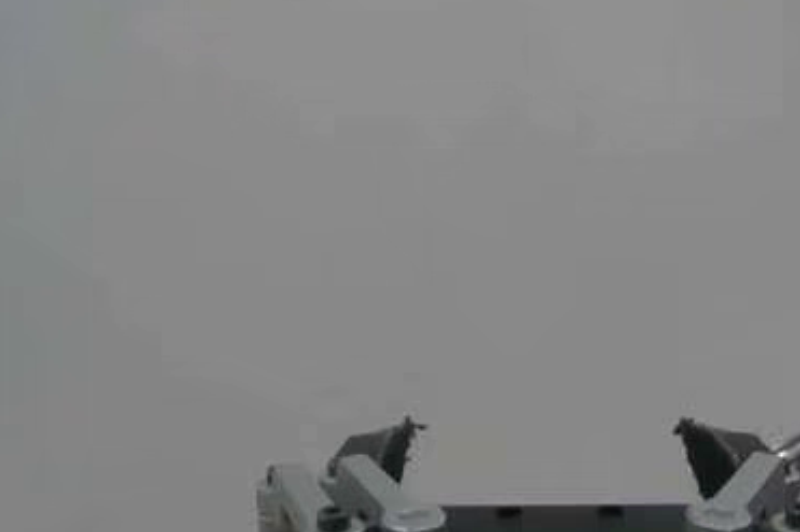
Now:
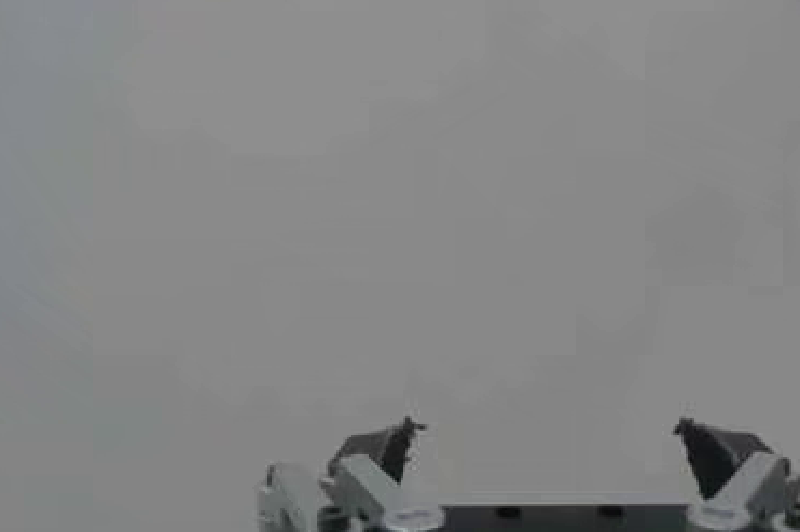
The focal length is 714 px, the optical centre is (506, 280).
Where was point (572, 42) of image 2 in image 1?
[577, 134]
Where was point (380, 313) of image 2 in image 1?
[309, 290]
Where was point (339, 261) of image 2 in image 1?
[293, 229]
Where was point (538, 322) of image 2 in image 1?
[443, 357]
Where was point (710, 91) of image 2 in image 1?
[670, 228]
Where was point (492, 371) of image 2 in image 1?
[385, 383]
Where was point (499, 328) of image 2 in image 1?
[407, 348]
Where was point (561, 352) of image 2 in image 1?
[452, 392]
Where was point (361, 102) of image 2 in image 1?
[375, 100]
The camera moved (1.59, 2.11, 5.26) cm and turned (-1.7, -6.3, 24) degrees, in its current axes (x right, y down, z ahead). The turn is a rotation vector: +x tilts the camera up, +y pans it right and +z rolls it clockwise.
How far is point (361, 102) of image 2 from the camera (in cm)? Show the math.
In image 1: (375, 100)
Lens distortion: small
Corrected for the turn = (375, 100) rotated by (1.7, 6.3, -24) degrees = (387, 134)
Shift in y = 134 - 102 = 32 px
Pixels from centre = 134 - 280 = -146 px
Depth = (focal length * move down - pixels from centre * move ahead) / shift = (714 * 2.11 - (-146) * 5.26) / 32 = (1506.54 - (-767.96)) / 32 = 2274.5 / 32 = 71.1 cm
